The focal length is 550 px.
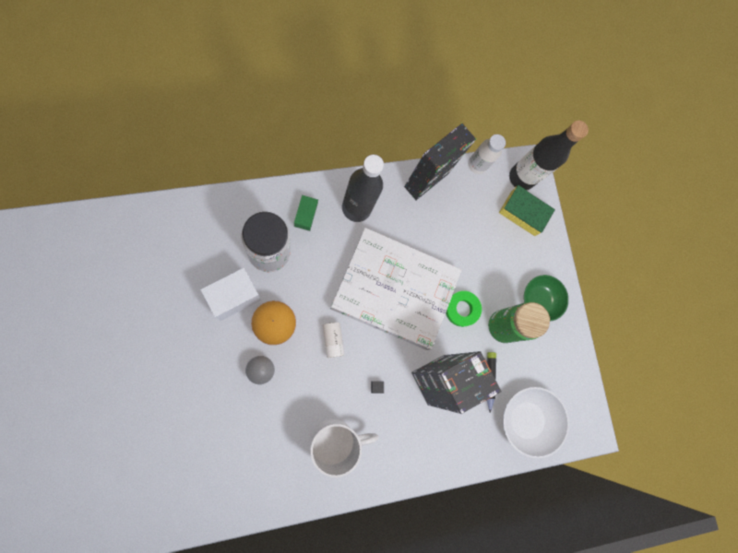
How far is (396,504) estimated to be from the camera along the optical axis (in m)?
1.236

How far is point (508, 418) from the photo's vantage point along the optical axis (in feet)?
3.397

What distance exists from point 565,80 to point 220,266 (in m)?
1.690

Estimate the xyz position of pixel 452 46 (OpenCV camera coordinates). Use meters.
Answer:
(0.318, -0.876, 2.083)

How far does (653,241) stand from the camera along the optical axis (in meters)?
2.060

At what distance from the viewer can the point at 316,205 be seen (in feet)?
3.395

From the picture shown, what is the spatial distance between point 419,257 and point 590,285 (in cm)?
119.8

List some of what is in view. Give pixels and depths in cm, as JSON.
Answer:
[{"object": "ball", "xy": [259, 370], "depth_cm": 94.8}, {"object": "bottle", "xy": [363, 190], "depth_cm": 91.2}, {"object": "sponge", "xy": [527, 211], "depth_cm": 108.4}, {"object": "bowl", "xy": [548, 295], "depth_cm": 109.4}]

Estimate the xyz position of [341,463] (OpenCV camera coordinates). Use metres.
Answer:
(-0.048, 0.332, 0.974)

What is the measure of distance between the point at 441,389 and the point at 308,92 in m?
1.427

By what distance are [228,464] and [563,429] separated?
614 millimetres

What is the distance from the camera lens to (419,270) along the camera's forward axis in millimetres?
1030

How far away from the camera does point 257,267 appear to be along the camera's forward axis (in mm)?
1002

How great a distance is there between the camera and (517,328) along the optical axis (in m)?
0.938

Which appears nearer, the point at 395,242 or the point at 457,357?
the point at 457,357

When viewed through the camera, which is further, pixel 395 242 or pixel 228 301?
pixel 395 242

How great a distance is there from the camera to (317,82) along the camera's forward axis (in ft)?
6.508
